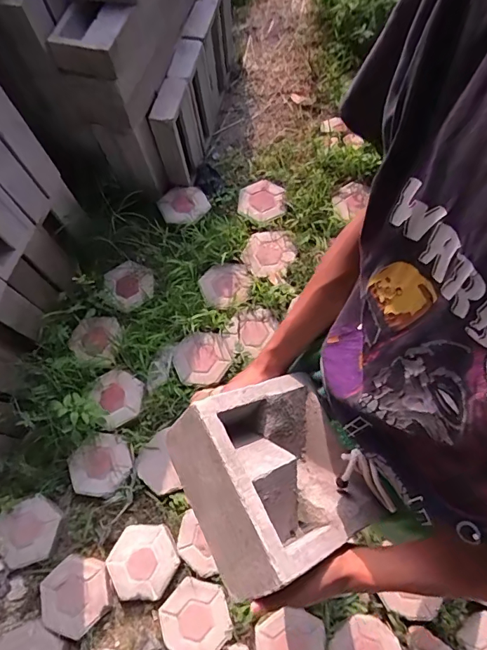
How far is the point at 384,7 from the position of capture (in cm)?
184.4

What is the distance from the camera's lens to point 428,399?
0.32 meters

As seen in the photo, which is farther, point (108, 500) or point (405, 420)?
point (108, 500)

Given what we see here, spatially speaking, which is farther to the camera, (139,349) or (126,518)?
(139,349)

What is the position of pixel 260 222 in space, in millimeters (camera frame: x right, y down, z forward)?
(68, -409, 1703)

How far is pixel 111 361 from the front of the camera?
1.52 metres

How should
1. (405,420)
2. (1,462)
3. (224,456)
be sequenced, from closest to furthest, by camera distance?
(405,420), (224,456), (1,462)

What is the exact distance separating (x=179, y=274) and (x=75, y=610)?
1117mm

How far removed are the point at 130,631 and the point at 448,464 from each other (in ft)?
4.34

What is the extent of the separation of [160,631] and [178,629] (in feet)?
0.21

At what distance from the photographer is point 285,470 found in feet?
1.60

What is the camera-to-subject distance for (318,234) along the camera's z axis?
1.64m

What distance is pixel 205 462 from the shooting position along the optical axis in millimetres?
475

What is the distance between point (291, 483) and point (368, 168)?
1475 mm

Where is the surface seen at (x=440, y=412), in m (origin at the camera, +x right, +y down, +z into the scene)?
(0.143, 0.064, 0.312)

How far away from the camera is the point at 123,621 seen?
1273 mm

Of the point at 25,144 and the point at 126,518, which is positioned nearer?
the point at 25,144

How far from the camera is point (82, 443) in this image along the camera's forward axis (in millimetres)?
1403

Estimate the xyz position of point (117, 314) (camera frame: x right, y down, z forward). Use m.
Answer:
(-0.457, -0.037, 1.555)

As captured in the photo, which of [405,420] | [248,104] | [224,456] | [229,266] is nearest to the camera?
[405,420]

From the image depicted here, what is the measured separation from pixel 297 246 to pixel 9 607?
1.52m

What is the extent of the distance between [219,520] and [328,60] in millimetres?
2095

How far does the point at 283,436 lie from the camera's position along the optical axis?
55.7 centimetres
